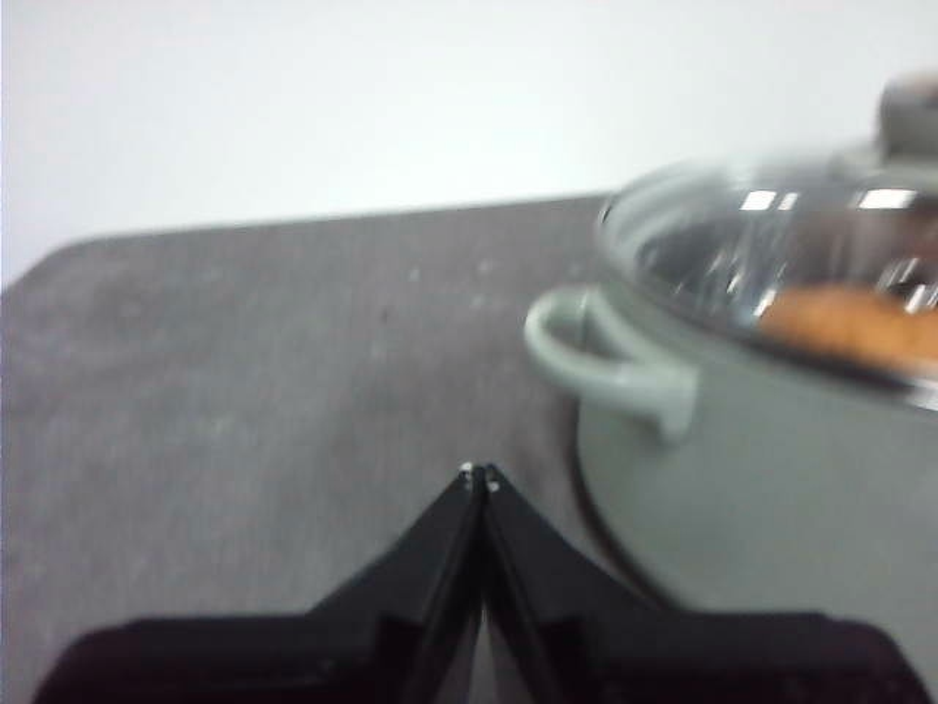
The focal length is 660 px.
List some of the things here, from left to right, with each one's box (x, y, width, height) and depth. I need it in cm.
1. glass pot lid: [599, 75, 339, 333], 34.3 cm
2. orange food item: [759, 285, 179, 90], 26.5 cm

